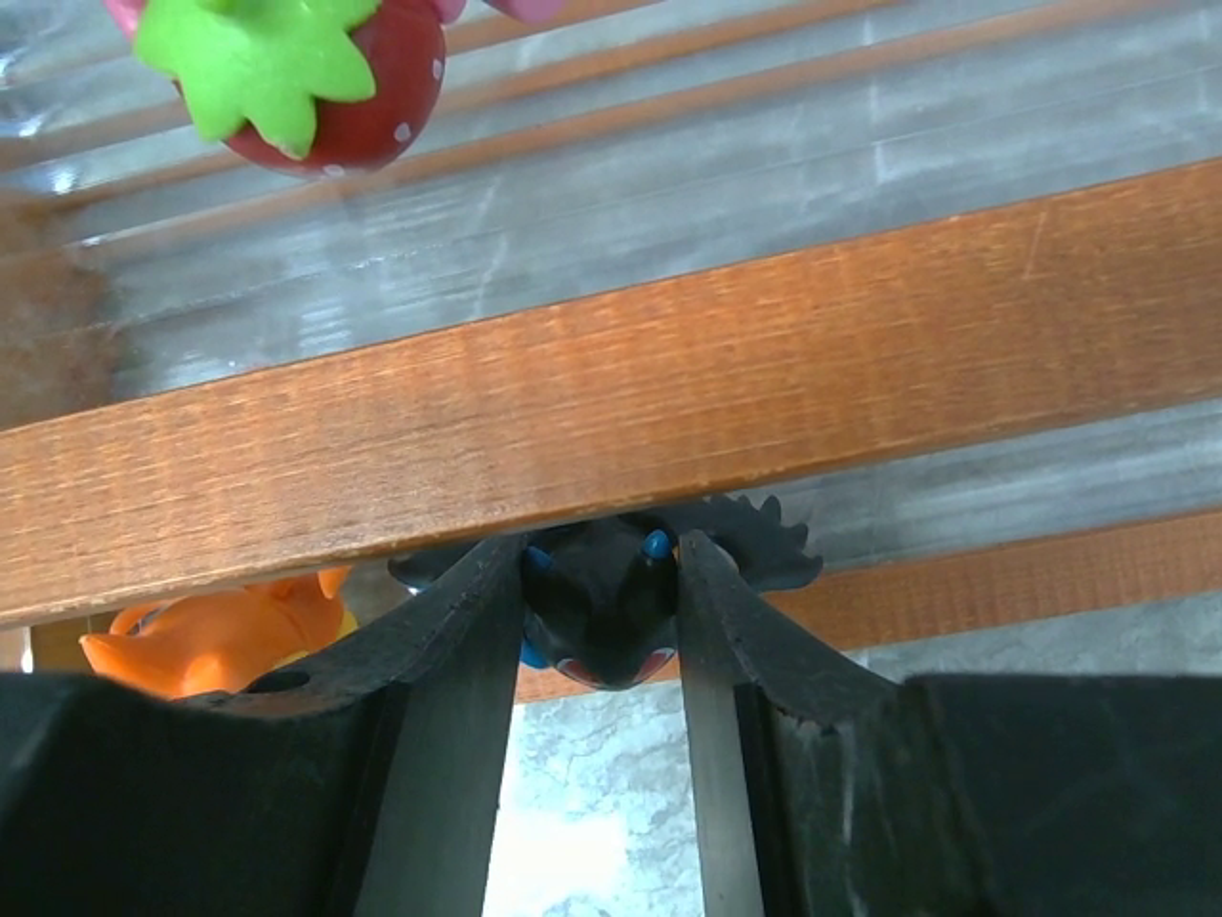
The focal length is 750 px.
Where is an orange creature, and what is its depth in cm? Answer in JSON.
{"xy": [197, 644], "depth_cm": 15.6}
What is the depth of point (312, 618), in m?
0.183
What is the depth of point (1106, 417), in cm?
6.5
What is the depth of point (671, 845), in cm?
21.6
